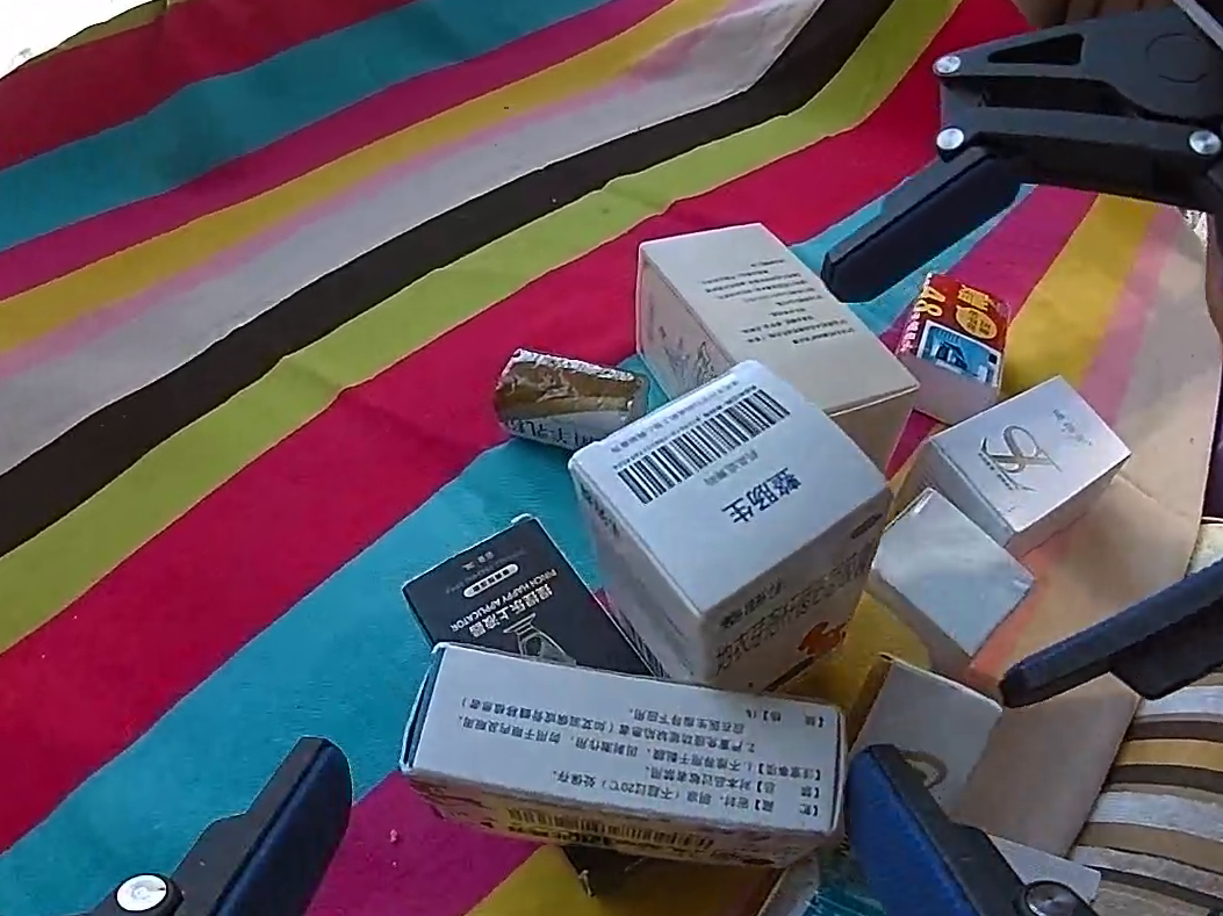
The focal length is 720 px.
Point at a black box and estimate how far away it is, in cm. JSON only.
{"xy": [512, 594], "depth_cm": 16.7}
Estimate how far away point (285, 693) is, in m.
0.193
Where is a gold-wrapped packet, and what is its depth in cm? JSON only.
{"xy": [558, 401], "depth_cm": 22.4}
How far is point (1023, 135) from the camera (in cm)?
11.3
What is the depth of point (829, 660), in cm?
16.6
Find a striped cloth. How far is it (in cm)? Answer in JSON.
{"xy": [80, 448], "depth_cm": 24.5}
